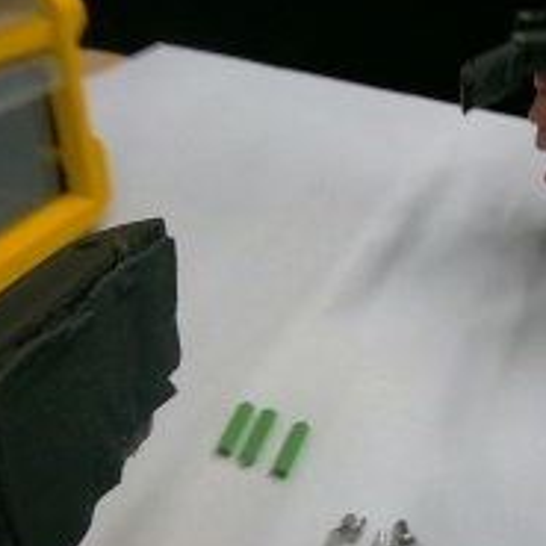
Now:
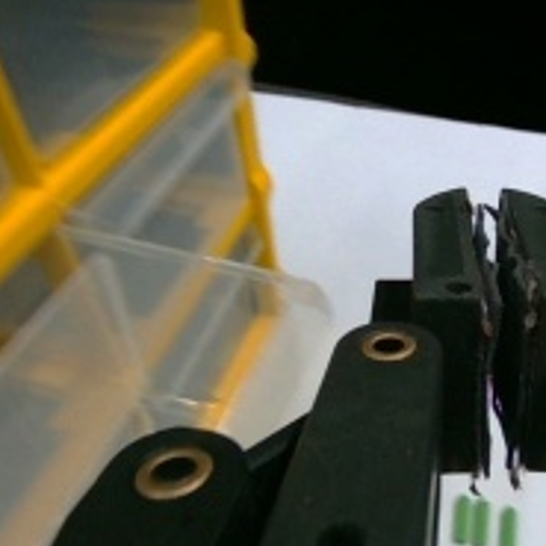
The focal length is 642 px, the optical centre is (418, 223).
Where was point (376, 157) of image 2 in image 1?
[278, 104]
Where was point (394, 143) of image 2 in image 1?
[302, 95]
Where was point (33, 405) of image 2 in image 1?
out of view
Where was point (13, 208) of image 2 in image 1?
out of view
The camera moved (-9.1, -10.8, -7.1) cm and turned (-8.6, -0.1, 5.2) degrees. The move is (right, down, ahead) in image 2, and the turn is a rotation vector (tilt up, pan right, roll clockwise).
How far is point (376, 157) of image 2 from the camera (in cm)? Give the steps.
In image 1: (278, 104)
Lens distortion: small
With the camera's turn undone = (278, 104) rotated by (8.6, 0.1, -5.2) degrees = (259, 15)
Disparity in y = 15 - 157 = -142 px
Pixels from centre = 15 - 223 = -208 px
Depth = (focal length · move down - pixels from centre · move ahead) / disparity = (642 · (-10.8) - (-208) · (-7.1)) / (-142) = (-6933.6 - 1476.8) / (-142) = -8410.4 / (-142) = 59.2 cm
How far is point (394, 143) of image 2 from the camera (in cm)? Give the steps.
In image 1: (302, 95)
Lens distortion: small
With the camera's turn undone = (302, 95) rotated by (8.6, 0.1, -5.2) degrees = (282, 3)
Disparity in y = 3 - 143 = -140 px
Pixels from centre = 3 - 223 = -220 px
Depth = (focal length · move down - pixels from centre · move ahead) / disparity = (642 · (-10.8) - (-220) · (-7.1)) / (-140) = (-6933.6 - 1562) / (-140) = -8495.6 / (-140) = 60.7 cm
